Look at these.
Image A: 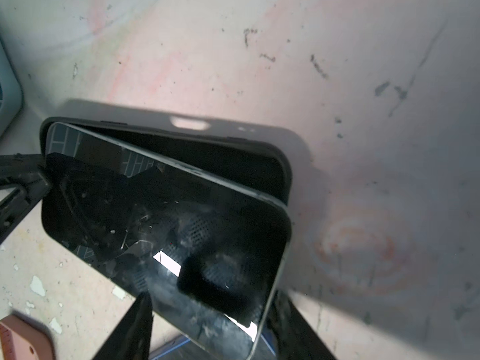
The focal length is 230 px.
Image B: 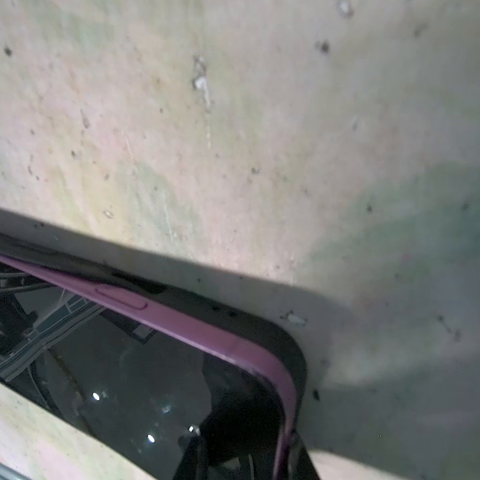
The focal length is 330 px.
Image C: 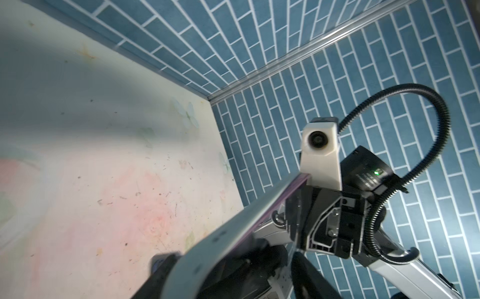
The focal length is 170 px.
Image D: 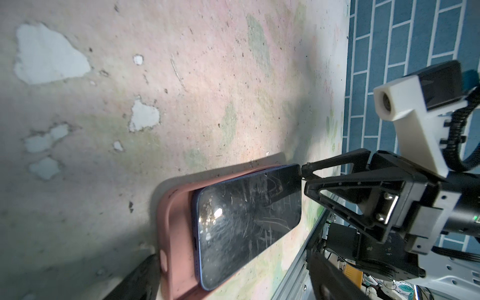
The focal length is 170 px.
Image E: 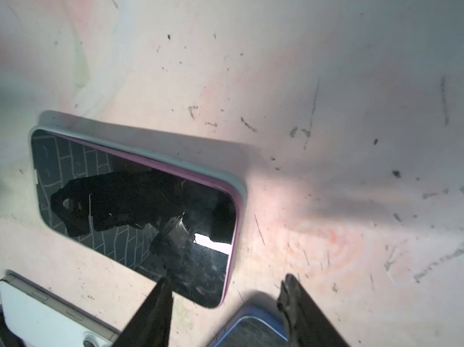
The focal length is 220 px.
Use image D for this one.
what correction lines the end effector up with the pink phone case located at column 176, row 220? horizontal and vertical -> Depth aside, aligning with the pink phone case located at column 176, row 220 needs a move of 0.033 m left and 0.015 m up.
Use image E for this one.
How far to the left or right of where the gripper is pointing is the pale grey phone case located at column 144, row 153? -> Centering the tool tip on the pale grey phone case located at column 144, row 153 calls for a sideways translation of 0.048 m left.
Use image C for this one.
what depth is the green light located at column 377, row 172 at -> The camera's distance to the green light located at column 377, row 172 comes out to 0.208 m.
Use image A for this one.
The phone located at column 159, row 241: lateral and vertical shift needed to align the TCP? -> For the TCP to aim directly at the phone located at column 159, row 241, the required in-plane correction is 0.021 m left and 0.014 m up.
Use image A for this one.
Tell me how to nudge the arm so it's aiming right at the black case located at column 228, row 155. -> Before approaching the black case located at column 228, row 155, the arm must first move 0.011 m right and 0.049 m up.
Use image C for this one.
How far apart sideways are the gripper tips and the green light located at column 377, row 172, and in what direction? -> The lateral offset of the green light located at column 377, row 172 from the gripper fingertips is 0.179 m right.
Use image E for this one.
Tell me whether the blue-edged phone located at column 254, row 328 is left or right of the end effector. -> The lateral correction needed for the blue-edged phone located at column 254, row 328 is to the right.
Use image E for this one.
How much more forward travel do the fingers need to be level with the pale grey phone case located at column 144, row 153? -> The gripper's remaining advance to be level with the pale grey phone case located at column 144, row 153 is 0.061 m.
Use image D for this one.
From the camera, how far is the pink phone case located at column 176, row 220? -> From where the picture was taken, the pink phone case located at column 176, row 220 is about 0.100 m away.
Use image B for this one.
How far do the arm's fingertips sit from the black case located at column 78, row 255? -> Distance from the claw tips to the black case located at column 78, row 255 is estimated at 0.077 m.
